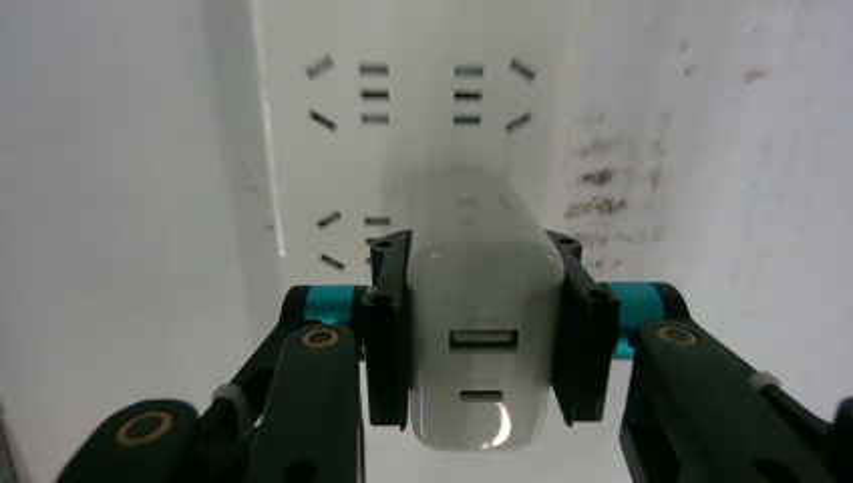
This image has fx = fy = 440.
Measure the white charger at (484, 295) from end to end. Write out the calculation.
Real size ~ 7.2 cm
Endpoints: (484, 174), (484, 449)
Size in pixels = 449 - 174 = 275 px
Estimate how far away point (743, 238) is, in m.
0.167
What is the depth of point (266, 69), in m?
0.114
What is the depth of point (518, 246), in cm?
7.9
